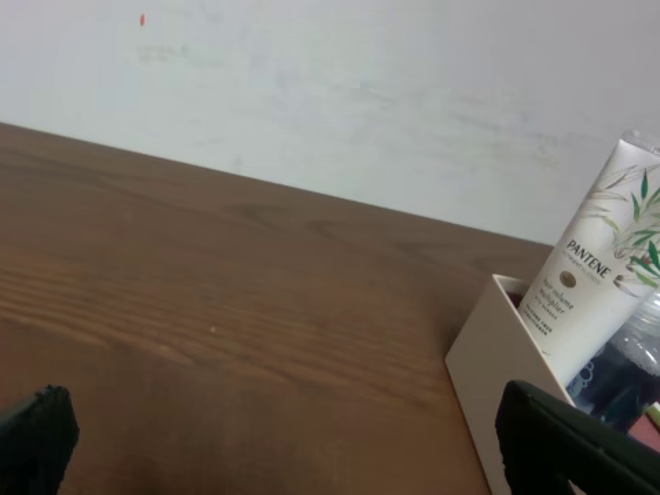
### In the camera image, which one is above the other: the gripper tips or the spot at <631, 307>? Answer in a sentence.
The spot at <631, 307> appears above the gripper tips in the camera image.

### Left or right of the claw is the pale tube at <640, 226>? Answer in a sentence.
From the hand's current position, the pale tube at <640, 226> is to the right.

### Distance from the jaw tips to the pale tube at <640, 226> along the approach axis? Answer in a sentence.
Ignoring sideways offset, the pale tube at <640, 226> is ahead of the fingertips along the approach axis by 14.8 centimetres.

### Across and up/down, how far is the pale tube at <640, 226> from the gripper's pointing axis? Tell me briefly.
Go 19.5 centimetres right and 2.1 centimetres down.

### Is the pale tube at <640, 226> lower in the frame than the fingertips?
No.

